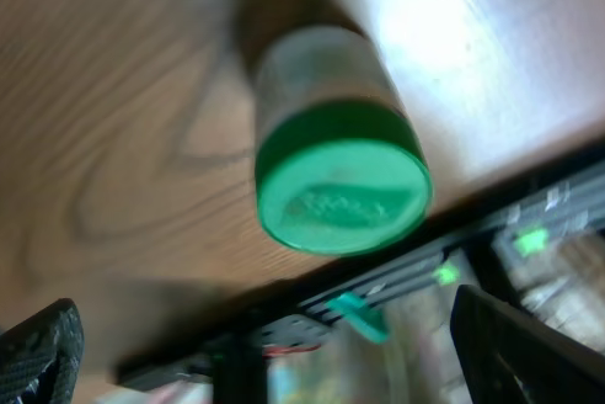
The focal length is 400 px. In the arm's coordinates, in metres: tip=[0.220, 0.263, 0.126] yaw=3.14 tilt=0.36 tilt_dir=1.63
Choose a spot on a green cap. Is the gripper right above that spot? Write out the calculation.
Green cap: at (342, 171)
Going straight down, the gripper lands at: (254, 49)
Offset right in the picture ~ 0.029 m
Offset up in the picture ~ -0.002 m
Picture right, in the arm's axes = (cos(yaw), sin(yaw)) = (cos(3.14), sin(3.14)) = (-1.000, 0.002)
Picture up, in the arm's axes = (-sin(yaw), cos(yaw)) = (-0.002, -1.000)
Move = offset right * picture right + offset up * picture up = 0.029 * (-1.000, 0.002) + (-0.002) * (-0.002, -1.000) = (-0.029, 0.002) m
Target = tip + move = (0.220, 0.263) + (-0.029, 0.002) = (0.191, 0.265) m
Length of the move = sqrt((-0.029)**2 + 0.002**2) = 0.029 m
Lined up (within 0.02 m)? 0.029 >= 0.02, so no
